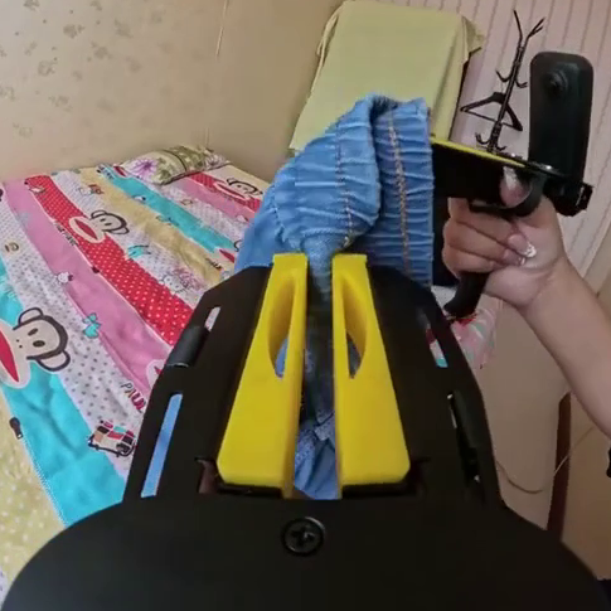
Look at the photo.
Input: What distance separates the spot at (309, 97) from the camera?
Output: 213.7 centimeters
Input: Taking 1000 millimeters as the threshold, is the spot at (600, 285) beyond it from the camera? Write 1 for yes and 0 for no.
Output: 1
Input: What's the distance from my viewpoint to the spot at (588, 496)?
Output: 100.7 centimeters
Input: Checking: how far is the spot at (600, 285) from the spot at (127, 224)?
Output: 276.2 centimeters
